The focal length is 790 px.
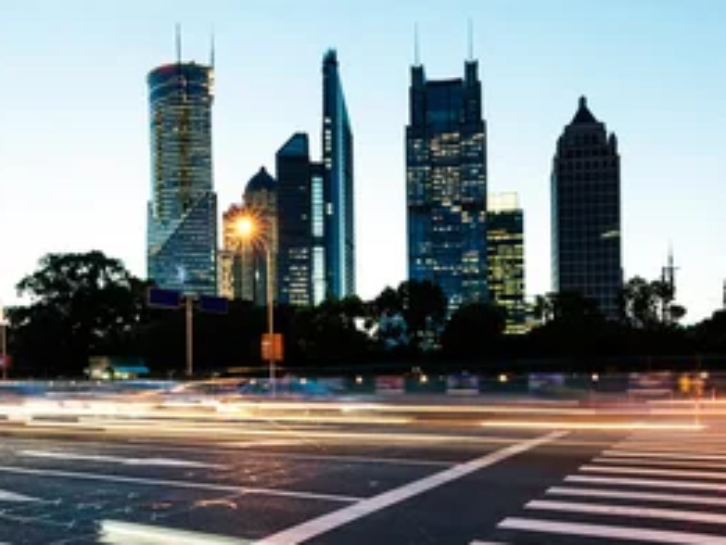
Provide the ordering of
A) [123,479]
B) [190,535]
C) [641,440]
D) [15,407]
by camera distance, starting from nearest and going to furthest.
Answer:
[190,535] < [123,479] < [641,440] < [15,407]

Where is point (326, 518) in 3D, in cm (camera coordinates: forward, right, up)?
(932, -44, -297)

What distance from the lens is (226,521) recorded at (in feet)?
30.1

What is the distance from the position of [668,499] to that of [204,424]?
1535 cm

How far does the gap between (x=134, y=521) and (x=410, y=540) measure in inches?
132

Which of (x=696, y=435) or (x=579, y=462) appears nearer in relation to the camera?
(x=579, y=462)

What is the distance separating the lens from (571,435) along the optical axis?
60.9ft

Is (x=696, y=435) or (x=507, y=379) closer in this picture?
(x=696, y=435)

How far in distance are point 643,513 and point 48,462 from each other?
10540mm

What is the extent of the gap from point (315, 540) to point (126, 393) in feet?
105

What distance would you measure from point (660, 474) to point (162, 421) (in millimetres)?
15947

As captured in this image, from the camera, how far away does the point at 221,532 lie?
28.1 ft

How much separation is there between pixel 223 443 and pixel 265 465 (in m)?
3.90

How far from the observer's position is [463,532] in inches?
334

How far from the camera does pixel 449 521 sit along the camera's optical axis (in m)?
9.07

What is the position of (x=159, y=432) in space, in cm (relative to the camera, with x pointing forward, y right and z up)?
(2033, -530, -422)

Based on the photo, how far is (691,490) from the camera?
10.9m

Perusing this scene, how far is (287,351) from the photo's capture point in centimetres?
7558

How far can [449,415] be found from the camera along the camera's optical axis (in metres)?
25.3

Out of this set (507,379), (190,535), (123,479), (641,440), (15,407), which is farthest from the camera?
(507,379)

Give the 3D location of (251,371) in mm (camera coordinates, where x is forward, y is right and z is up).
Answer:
(58706, -8356, -7542)

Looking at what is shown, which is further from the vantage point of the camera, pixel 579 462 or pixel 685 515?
pixel 579 462

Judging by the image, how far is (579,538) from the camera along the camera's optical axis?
319 inches
